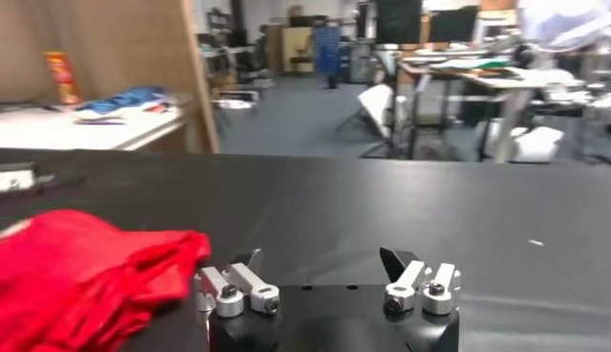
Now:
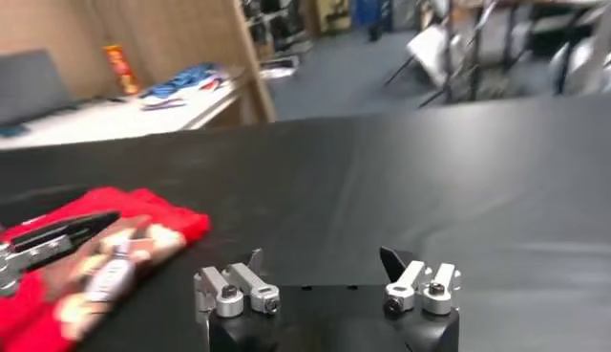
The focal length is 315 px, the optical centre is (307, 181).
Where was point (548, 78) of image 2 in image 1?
[472, 145]
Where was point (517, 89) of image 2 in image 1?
[449, 150]
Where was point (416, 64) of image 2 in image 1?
[366, 115]
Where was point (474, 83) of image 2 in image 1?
[412, 140]
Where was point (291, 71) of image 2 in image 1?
[250, 104]
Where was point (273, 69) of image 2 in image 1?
[232, 100]
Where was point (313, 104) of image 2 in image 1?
[266, 139]
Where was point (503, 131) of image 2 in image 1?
[406, 187]
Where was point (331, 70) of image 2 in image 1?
[288, 109]
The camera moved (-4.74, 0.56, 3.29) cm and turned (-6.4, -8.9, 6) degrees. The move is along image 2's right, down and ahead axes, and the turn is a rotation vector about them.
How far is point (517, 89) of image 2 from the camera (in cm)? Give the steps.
Same point in image 1: (449, 150)
Lens distortion: small
Without the rotation = (449, 150) rotated by (6.4, 8.9, -6) degrees = (510, 90)
Shift in x = 510 - 517 = -7 px, too small to triangulate
Depth by eye: about 252.3 cm
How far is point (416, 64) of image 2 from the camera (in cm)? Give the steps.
Same point in image 1: (366, 115)
Lens distortion: small
Without the rotation = (366, 115) rotated by (6.4, 8.9, -6) degrees = (412, 65)
Shift in x = 412 - 416 = -4 px, too small to triangulate
Depth by eye: about 343.9 cm
